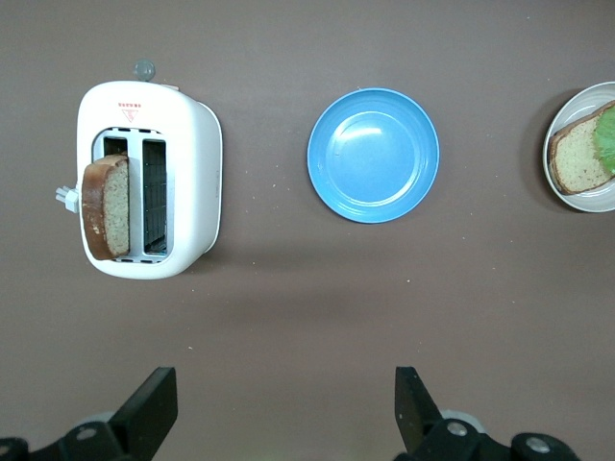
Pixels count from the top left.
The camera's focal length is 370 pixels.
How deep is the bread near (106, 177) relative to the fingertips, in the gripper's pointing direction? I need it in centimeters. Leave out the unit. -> 20.3
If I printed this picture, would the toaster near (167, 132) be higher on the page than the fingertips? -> yes
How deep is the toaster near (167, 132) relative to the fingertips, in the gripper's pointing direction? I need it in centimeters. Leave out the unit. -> 25.2
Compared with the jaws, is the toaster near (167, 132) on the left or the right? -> left
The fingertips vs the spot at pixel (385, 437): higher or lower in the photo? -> higher
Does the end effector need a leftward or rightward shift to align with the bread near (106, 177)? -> left
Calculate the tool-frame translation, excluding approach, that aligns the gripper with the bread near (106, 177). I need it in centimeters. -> 18.9 to the left / 10.0 up
